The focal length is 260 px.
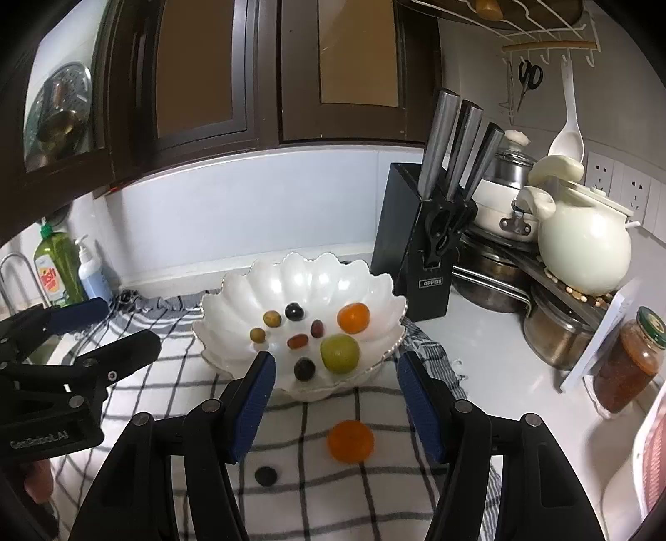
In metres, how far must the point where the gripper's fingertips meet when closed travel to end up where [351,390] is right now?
0.187

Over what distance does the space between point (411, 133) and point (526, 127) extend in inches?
9.99

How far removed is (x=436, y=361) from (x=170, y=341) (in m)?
0.416

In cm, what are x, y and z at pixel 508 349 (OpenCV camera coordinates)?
(26.8, 9.8, 32.9)

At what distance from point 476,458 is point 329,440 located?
19.9cm

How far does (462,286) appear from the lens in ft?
1.465

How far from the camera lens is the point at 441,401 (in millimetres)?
78

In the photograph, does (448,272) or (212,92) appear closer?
(448,272)

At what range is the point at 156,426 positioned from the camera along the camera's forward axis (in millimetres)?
62

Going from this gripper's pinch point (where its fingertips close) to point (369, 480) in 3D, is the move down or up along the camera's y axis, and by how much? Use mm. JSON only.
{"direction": "down", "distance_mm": 151}

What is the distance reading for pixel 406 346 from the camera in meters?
0.347

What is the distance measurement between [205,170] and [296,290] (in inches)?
10.71

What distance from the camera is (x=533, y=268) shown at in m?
0.286

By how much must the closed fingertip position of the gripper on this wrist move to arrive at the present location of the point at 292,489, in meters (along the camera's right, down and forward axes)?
(-0.044, 0.158, 0.057)

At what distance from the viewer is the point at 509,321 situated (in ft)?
1.264

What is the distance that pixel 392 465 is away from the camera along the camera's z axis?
207mm

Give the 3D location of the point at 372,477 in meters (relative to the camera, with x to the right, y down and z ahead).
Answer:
(0.034, 0.185, 0.198)

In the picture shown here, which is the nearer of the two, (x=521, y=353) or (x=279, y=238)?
(x=521, y=353)

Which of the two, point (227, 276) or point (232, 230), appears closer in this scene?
point (227, 276)

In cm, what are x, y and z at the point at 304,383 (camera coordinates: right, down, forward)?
(-3.8, 11.5, 29.0)

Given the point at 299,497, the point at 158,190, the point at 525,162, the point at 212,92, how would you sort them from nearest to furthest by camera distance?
1. the point at 299,497
2. the point at 525,162
3. the point at 158,190
4. the point at 212,92

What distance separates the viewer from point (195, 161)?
1.350 ft

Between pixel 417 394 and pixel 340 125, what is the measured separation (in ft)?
1.663

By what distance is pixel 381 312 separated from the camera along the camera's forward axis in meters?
0.358

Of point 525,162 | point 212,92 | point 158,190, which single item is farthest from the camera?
point 212,92

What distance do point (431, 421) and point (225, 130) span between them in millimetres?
619

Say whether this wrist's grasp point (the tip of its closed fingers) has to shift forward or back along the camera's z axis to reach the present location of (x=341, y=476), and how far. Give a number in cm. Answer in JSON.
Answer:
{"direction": "forward", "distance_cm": 7.1}
